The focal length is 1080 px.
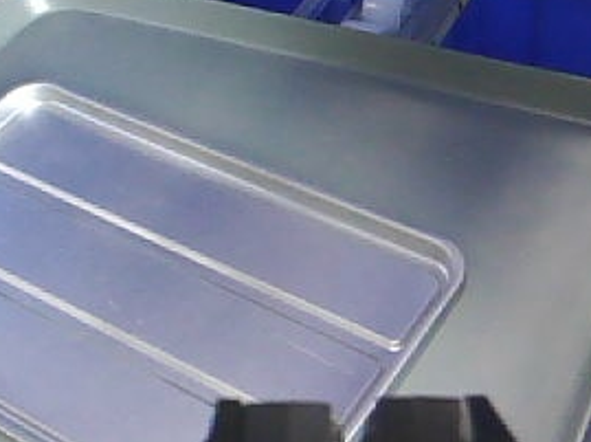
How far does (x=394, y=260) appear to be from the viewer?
0.433 meters

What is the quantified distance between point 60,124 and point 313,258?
0.540ft

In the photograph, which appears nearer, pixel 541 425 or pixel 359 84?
pixel 541 425

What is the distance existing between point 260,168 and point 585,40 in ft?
2.880

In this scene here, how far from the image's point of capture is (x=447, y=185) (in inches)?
18.05

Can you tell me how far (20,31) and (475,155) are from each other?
0.267 meters

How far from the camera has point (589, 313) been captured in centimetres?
40.0

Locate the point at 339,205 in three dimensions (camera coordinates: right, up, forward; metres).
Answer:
(0.018, 0.007, 0.452)

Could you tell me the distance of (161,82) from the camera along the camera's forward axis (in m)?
0.542

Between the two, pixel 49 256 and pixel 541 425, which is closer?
pixel 541 425

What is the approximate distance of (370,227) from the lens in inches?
17.54

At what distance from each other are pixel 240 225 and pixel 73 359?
0.294ft

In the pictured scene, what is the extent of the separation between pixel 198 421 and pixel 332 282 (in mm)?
78

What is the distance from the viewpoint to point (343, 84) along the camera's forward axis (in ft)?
1.701

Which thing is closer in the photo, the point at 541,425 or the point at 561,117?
the point at 541,425

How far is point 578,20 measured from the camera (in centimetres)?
124.7

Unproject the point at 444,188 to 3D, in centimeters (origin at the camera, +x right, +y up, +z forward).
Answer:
(6.3, 1.4, 45.8)

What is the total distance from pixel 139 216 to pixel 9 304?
2.58 inches

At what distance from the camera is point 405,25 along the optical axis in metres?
0.593

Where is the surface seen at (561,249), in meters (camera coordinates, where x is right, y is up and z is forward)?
(0.104, -0.011, 0.424)

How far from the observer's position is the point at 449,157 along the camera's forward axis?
0.470 metres
